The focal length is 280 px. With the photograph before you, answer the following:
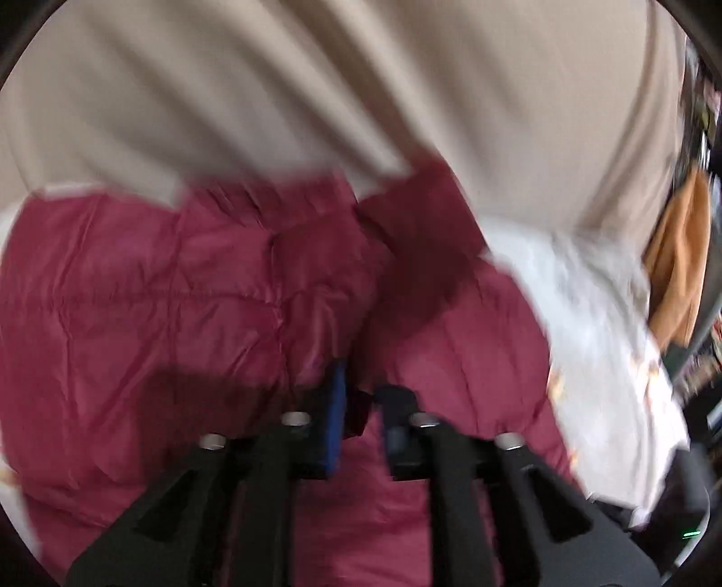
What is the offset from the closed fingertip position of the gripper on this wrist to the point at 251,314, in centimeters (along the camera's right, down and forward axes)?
(-8.3, -2.1, 7.0)

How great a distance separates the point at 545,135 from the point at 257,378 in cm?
49.2

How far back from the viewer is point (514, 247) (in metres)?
0.415

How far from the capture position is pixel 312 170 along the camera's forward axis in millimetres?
305

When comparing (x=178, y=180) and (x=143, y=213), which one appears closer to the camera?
(x=143, y=213)

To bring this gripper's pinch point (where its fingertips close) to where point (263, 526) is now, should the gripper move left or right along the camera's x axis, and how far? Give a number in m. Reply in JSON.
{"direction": "left", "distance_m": 0.020}

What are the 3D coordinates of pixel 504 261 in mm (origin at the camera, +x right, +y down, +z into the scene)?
(215, -52, 376)

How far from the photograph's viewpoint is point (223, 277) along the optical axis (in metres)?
0.211

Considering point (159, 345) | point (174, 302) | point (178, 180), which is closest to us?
point (159, 345)

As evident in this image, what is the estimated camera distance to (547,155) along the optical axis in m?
0.344

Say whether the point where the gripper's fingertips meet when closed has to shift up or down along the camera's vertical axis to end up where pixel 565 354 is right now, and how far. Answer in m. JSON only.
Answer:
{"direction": "down", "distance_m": 0.044}

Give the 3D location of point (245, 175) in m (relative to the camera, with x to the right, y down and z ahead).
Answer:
(-0.137, -0.142, 0.286)

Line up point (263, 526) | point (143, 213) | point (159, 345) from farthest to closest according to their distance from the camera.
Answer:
point (143, 213) → point (159, 345) → point (263, 526)

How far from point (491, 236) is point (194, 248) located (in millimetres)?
413

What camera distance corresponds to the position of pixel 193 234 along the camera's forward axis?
0.231 metres

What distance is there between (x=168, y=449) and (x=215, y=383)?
0.057m

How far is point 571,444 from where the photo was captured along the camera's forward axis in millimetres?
200

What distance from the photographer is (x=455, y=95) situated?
250 millimetres

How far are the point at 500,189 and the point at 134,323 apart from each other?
50.6 centimetres

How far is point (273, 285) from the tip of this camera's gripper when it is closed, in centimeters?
12.6

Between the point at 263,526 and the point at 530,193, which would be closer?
the point at 263,526

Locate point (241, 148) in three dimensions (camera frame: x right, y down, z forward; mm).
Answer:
(-131, -162, 254)

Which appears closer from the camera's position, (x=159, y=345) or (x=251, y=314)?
(x=159, y=345)

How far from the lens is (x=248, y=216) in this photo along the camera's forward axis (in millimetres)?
261

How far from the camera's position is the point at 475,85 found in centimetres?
23.9

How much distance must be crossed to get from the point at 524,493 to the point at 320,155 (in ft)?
1.089

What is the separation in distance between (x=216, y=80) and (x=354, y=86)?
0.141 meters
